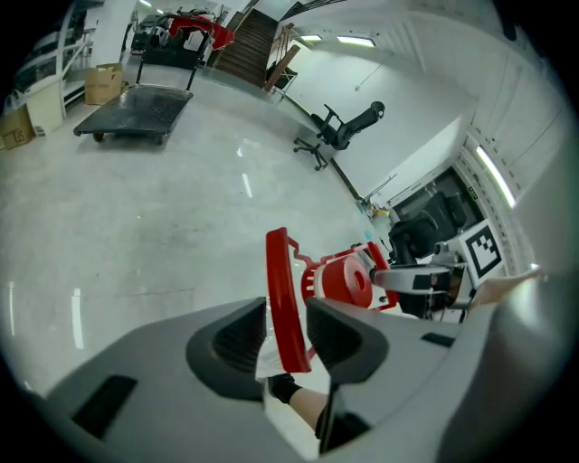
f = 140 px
1. nearer the camera? the surface at column 171, row 295 or the surface at column 284, row 215
surface at column 171, row 295
2. camera to the surface at column 332, row 223 distance pls
(Unit: centimeters) Just the number.
129.2
3. By how much does the camera's distance to the surface at column 345, row 157 exceed its distance to the surface at column 361, row 233 (centimeters)? Just the number.
68.0
4. How far into the scene is the surface at column 266, row 220, counting from the camera (centimeters)? Just the number.
82.2
5. So how far away from us is the surface at column 251, row 196 in this picture (centimeters)? Just the number.
84.2
